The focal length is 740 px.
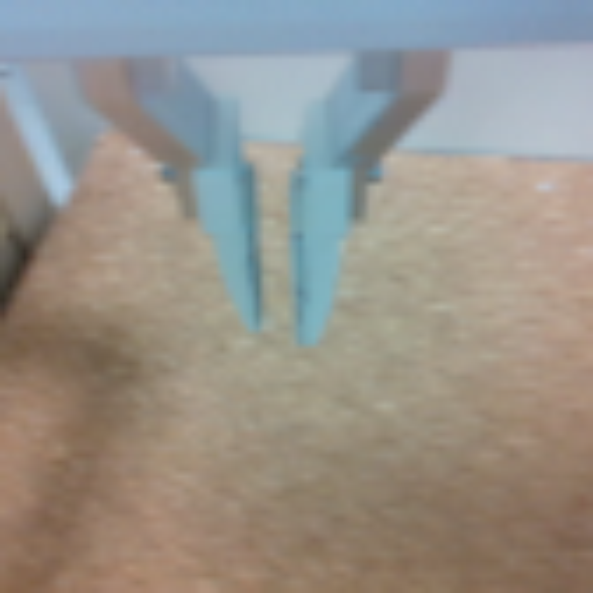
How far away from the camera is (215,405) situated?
13.23 inches

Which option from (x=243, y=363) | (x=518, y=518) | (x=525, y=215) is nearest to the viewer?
(x=518, y=518)

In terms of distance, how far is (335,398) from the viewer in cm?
33.4

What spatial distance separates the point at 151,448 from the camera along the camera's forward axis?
0.326 m

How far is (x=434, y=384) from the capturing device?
0.335 meters

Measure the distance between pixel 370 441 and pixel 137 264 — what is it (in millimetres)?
154

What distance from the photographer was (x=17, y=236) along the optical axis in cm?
39.2

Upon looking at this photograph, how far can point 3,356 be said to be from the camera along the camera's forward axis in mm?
358

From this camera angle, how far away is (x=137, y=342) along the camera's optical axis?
14.11 inches

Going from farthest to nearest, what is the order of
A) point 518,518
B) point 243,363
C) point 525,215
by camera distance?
point 525,215, point 243,363, point 518,518

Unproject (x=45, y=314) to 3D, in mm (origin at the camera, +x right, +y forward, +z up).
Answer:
(-128, 371, -8)

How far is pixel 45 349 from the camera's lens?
1.179ft

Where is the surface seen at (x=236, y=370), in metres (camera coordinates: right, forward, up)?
(-0.031, 0.346, -0.034)

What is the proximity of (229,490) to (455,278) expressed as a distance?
15.1cm

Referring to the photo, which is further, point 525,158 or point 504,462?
point 525,158

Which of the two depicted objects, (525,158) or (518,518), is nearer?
(518,518)

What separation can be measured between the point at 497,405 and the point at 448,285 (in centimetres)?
6.8

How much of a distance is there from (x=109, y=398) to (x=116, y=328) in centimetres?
3.9

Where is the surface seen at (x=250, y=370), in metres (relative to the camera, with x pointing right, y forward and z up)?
(-0.025, 0.346, -0.034)

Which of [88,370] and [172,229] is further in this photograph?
[172,229]

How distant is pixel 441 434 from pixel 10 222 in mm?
240

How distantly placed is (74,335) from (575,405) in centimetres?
23.5

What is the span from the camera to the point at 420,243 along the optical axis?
383 millimetres
